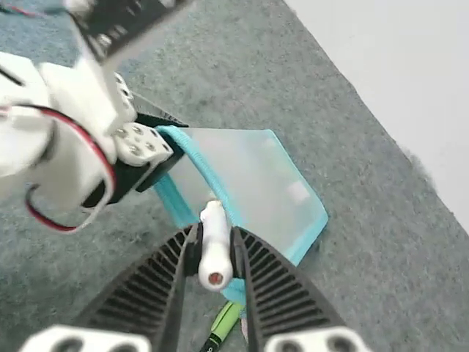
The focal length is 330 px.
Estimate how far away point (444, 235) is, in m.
0.419
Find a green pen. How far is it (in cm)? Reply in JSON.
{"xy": [223, 327], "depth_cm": 28.0}
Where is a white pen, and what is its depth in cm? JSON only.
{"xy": [212, 249], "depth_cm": 12.2}
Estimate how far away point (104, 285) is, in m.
0.271
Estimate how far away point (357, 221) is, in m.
0.386
